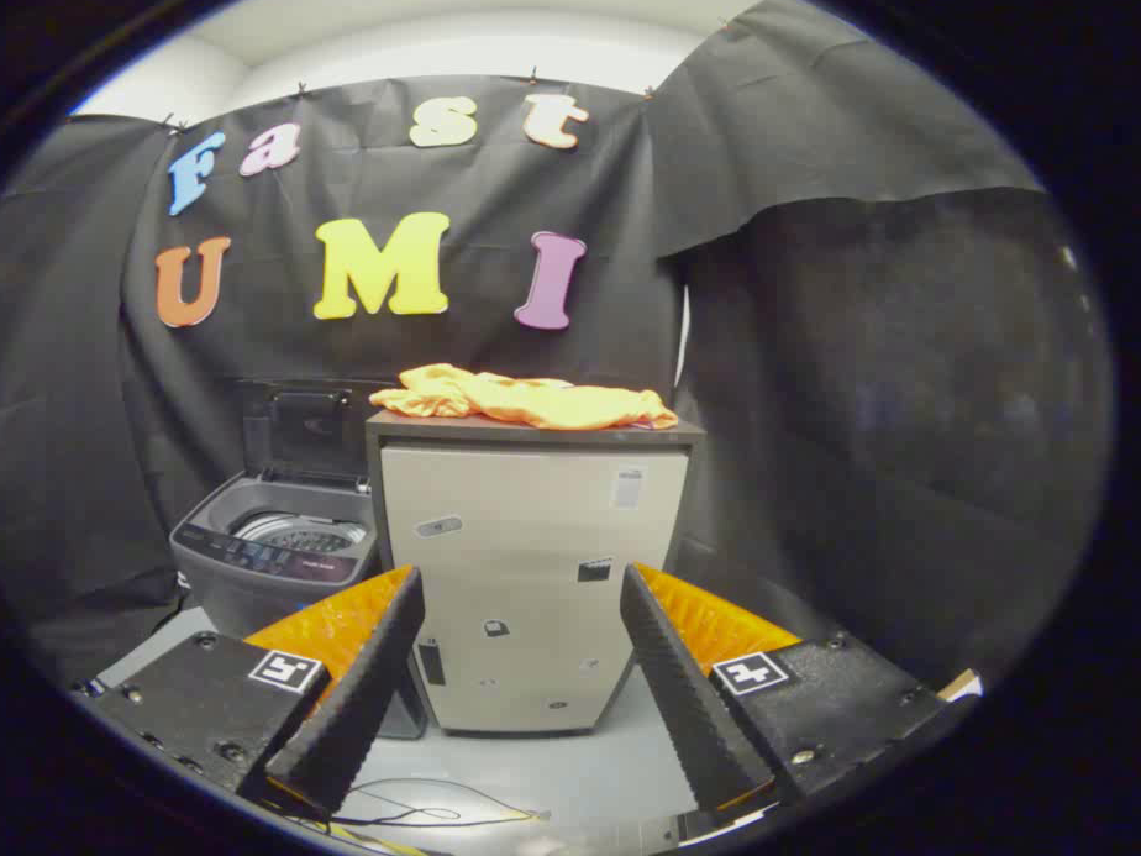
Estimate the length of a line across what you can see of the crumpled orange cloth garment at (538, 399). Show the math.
Physical size ≈ 34.8 cm
Edge pixels: (395, 388), (671, 410)
Size in the image = √((671 - 395)² + (410 - 388)²) = 277 px
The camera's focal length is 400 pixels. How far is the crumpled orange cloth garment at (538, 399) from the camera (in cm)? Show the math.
Depth = focal length × physical size / size in the image = 400 × 34.8 / 277 = 50.3 cm
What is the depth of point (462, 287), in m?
0.96
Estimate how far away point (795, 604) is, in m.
0.62
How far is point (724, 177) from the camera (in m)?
0.60
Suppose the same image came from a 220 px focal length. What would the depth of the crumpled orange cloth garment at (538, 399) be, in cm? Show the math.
Depth = focal length × physical size / size in the image = 220 × 34.8 / 277 = 27.6 cm
